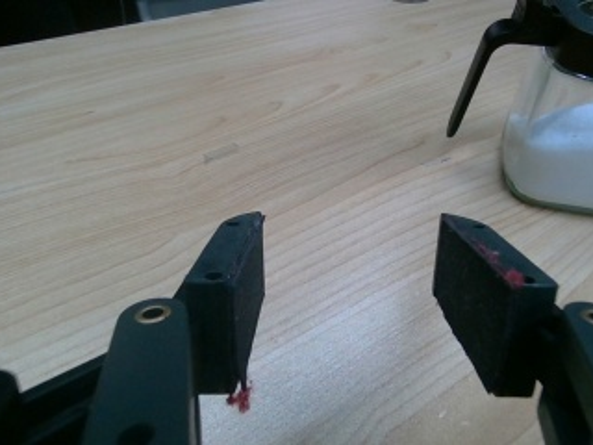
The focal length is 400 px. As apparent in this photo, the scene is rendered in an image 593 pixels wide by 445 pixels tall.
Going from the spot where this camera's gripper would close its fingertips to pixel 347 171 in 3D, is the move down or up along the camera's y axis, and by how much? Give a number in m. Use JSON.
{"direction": "up", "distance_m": 0.035}

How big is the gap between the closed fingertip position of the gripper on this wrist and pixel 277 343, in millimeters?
55

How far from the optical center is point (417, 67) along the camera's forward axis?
321mm

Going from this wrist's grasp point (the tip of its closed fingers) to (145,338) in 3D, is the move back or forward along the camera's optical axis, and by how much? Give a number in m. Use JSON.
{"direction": "back", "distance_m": 0.050}

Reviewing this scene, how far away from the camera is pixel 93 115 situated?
0.28 meters

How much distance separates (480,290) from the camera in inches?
3.12

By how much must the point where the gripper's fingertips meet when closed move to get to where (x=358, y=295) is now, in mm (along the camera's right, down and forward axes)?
(11, 23, 48)

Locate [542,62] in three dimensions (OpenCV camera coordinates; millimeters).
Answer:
(109, -71, 173)

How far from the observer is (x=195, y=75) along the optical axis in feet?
1.05

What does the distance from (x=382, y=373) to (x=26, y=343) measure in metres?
0.13

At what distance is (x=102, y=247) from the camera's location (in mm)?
185

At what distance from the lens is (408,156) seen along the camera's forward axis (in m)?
0.23

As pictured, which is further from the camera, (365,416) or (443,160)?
(443,160)

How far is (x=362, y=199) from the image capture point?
20.4 cm

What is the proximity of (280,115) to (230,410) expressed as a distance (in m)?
0.19

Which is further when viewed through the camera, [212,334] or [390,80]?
[390,80]

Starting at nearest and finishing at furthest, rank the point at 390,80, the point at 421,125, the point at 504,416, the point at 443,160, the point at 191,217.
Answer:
the point at 504,416, the point at 191,217, the point at 443,160, the point at 421,125, the point at 390,80

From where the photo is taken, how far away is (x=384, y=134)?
0.25 meters

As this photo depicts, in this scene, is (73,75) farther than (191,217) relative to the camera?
Yes

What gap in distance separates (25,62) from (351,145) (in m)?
0.30

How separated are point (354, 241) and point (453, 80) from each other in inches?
7.57

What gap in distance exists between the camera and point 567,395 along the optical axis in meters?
0.06

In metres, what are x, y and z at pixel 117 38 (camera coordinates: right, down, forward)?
(-0.169, -0.175, 0.383)

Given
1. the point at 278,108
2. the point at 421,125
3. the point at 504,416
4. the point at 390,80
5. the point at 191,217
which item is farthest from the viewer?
the point at 390,80

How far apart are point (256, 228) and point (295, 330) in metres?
0.07

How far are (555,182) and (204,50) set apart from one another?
298mm

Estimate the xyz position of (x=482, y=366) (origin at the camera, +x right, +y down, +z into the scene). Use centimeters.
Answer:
(3.7, 2.9, 7.9)
